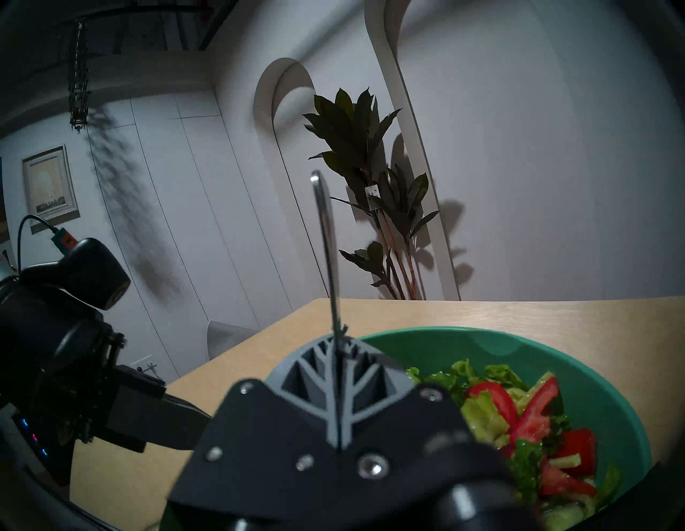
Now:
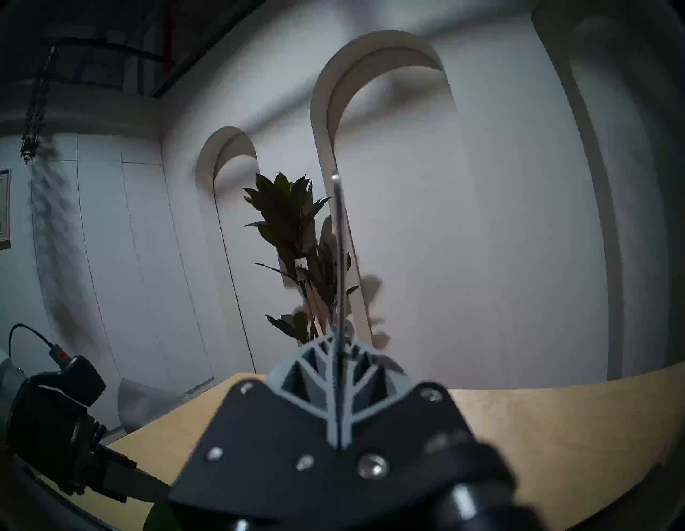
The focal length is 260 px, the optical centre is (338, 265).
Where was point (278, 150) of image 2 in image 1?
[335, 71]
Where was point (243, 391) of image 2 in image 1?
on the gripper
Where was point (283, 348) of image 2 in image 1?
[358, 283]
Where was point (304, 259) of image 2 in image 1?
[375, 187]
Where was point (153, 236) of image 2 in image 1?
[223, 186]
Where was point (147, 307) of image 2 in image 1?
[227, 254]
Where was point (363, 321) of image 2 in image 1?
[444, 251]
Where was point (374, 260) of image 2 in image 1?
[452, 185]
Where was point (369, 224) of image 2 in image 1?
[446, 141]
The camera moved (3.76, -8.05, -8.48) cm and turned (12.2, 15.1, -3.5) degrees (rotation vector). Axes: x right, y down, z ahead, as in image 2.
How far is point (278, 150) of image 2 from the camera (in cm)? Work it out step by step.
Same point in image 1: (335, 71)
Lens distortion: too large to triangulate
Depth: about 167.8 cm
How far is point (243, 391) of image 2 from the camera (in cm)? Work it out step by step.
Same point in image 1: it moves with the camera, so can't triangulate
Depth: about 7.5 cm
